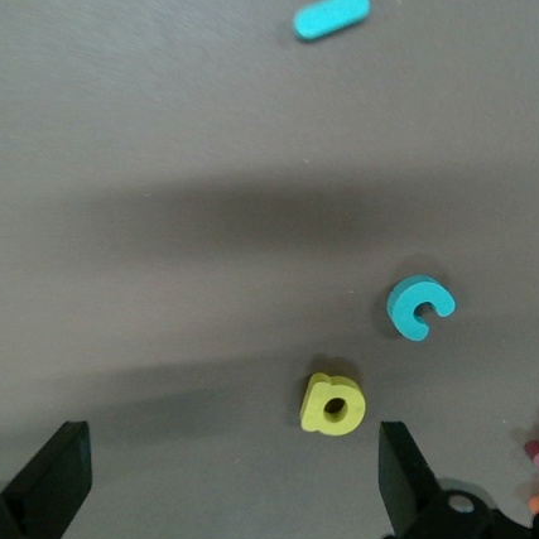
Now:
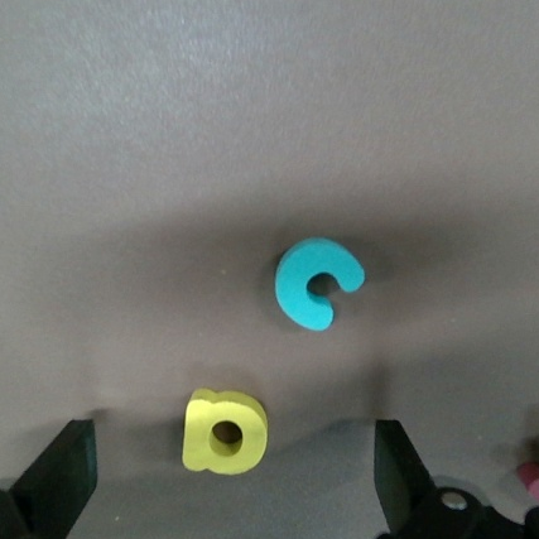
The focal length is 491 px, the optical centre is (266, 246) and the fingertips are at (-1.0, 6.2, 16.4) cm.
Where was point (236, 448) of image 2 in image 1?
[341, 417]
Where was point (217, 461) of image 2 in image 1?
[326, 425]
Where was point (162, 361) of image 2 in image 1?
[294, 351]
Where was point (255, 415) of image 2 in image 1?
[360, 396]
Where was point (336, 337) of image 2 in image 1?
[427, 345]
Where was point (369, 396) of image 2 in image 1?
[439, 389]
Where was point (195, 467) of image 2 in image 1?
[309, 428]
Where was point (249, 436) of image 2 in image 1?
[353, 409]
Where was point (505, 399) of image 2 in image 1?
[526, 396]
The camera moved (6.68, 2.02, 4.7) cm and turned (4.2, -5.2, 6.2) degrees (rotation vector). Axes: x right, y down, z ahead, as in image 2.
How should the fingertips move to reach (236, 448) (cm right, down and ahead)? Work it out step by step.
Same point in image 1: (341, 417)
Lens distortion: small
With the camera's turn undone = (341, 417) rotated by (-4.2, 5.2, -6.2) degrees = (411, 450)
Parallax in x = 411 − 236 = 175 px
Pixels from centre = 411 − 266 = 145 px
Depth = (focal length × move right − pixels from centre × move ahead) ÷ parallax = (491 × 6.68 − 145 × 4.7) ÷ 175 = (3279.88 − 681.5) ÷ 175 = 2598.38 ÷ 175 = 14.8 cm
Right of the camera = (x − centre x) × depth ÷ focal length = (236 − 266) × 14.8 ÷ 491 = -0.9 cm
Down from the camera = (y − centre y) × depth ÷ focal length = (448 − 246) × 14.8 ÷ 491 = 6.1 cm
Offset = (right, down, depth) − fingertips = (-0.9, 6.1, 14.8) − (-1.0, 6.2, 16.4) = (0.1, -0.1, -1.6) cm
Between the fingers? yes
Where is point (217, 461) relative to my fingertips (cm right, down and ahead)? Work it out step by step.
Same point in image 1: (326, 425)
Lens distortion: small
With the camera's turn undone = (326, 425) rotated by (-4.2, 5.2, -6.2) degrees = (396, 460)
Parallax in x = 396 − 217 = 179 px
Pixels from centre = 396 − 266 = 130 px
Depth = (focal length × move right − pixels from centre × move ahead) ÷ parallax = (491 × 6.68 − 130 × 4.7) ÷ 179 = (3279.88 − 611) ÷ 179 = 2668.88 ÷ 179 = 14.9 cm
Right of the camera = (x − centre x) × depth ÷ focal length = (217 − 266) × 14.9 ÷ 491 = -1.5 cm
Down from the camera = (y − centre y) × depth ÷ focal length = (461 − 246) × 14.9 ÷ 491 = 6.5 cm
Offset = (right, down, depth) − fingertips = (-1.5, 6.5, 14.9) − (-1.0, 6.2, 16.4) = (-0.5, 0.3, -1.5) cm
Between the fingers? yes
